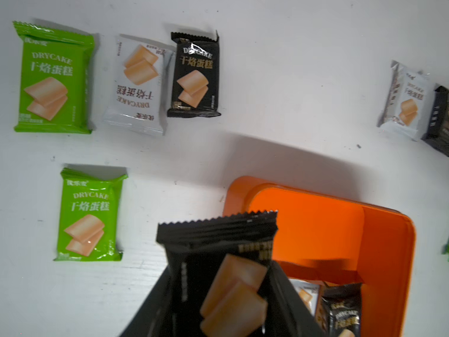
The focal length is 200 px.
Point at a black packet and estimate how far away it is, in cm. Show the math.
Position in the image: (198, 49)
Opposite edges: (173, 74), (219, 76)
Apparent span = sqrt((219 - 173)^2 + (76 - 74)^2) = 46 px
True span: about 4.3 cm
Depth = focal length * true span / apparent span = 200 * 4.3 / 46 = 18.7 cm
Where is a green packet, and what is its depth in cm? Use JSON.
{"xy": [53, 92], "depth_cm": 16.6}
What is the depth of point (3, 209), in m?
0.170
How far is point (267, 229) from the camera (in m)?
0.089
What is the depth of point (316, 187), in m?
0.241
